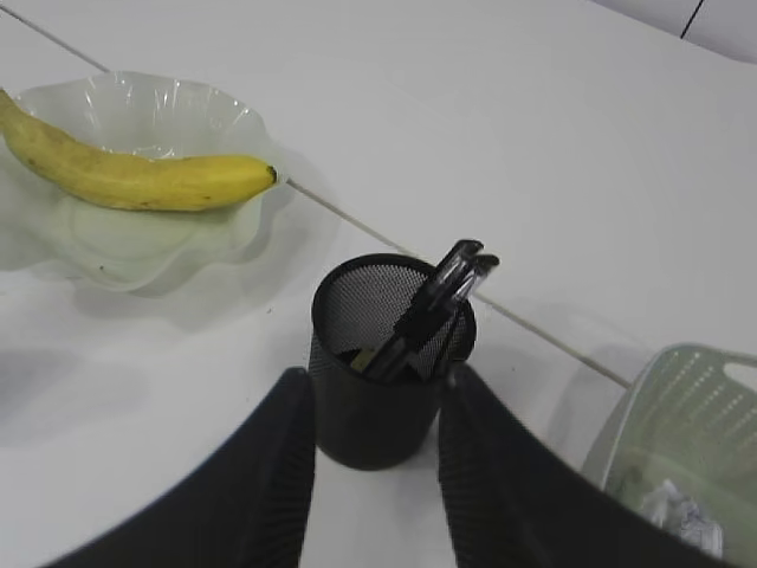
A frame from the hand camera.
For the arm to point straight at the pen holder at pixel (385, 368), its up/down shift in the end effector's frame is 11.4 cm down.
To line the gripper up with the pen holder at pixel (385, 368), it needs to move 0.9 cm right.
